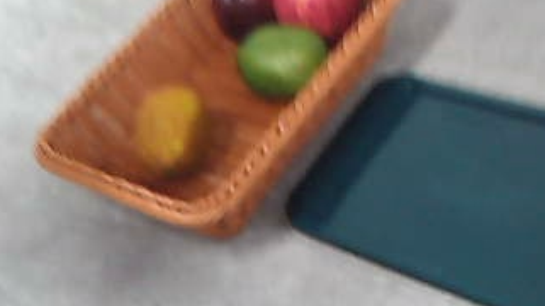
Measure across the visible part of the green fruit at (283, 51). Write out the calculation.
Physical size ~ 5.9 cm
Opposite edges: (252, 88), (303, 28)
Size in pixels = sqrt((303 - 252)**2 + (88 - 28)**2) = 79 px
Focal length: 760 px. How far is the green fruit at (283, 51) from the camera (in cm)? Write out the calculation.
Distance from the camera = focal length * physical size / size in pixels = 760 * 5.9 / 79 = 56.8 cm
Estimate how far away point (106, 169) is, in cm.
61.5
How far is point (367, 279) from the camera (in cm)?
50.6
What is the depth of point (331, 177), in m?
0.56
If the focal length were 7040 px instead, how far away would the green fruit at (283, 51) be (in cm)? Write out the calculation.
Distance from the camera = focal length * physical size / size in pixels = 7040 * 5.9 / 79 = 525.8 cm
